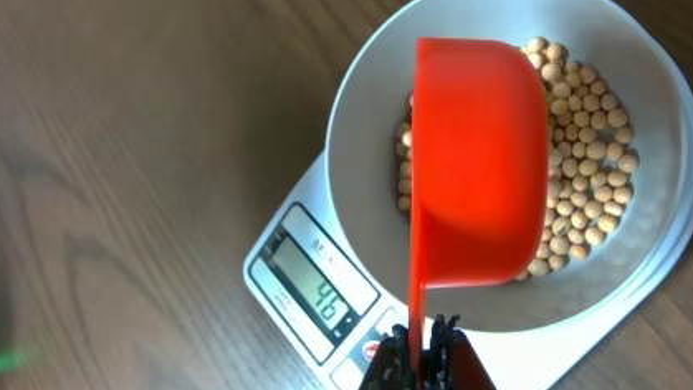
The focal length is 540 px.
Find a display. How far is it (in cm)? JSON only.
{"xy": [320, 294], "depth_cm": 27.2}
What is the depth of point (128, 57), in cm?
36.4
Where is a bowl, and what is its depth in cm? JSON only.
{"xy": [510, 7], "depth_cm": 18.9}
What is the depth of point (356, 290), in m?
0.261
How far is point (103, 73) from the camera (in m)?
0.373
